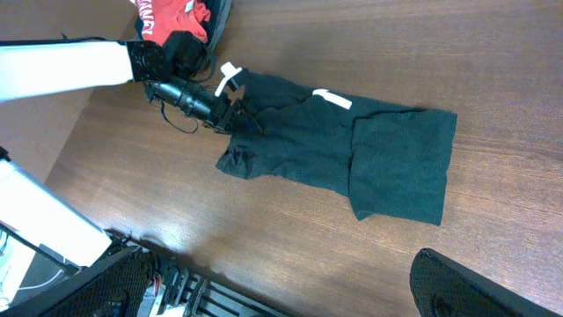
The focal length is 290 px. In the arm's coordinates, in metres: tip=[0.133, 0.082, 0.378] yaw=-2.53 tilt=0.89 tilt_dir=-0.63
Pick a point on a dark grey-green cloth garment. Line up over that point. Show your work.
Dark grey-green cloth garment: at (368, 152)
Going straight down, the gripper lands at: (375, 275)
Gap right in the image ~ 0.013 m, ignoring height (the point only appears left of the landing spot because of the viewpoint)
Gap up in the image ~ 0.185 m
Image right, in the arm's axes = (cos(yaw), sin(yaw)) = (cos(-2.53), sin(-2.53)) = (-0.819, -0.574)
Image up, in the arm's axes = (-sin(yaw), cos(yaw)) = (0.574, -0.819)
Move = gap right * image right + gap up * image up = 0.013 * (-0.819, -0.574) + 0.185 * (0.574, -0.819) = (0.096, -0.159) m
Goal = tip + move = (0.133, 0.082) + (0.096, -0.159) = (0.229, -0.077) m
Distance to move = sqrt(0.096**2 + (-0.159)**2) = 0.186 m
Lined up before the move (within 0.02 m)? 0.186 >= 0.02, so no
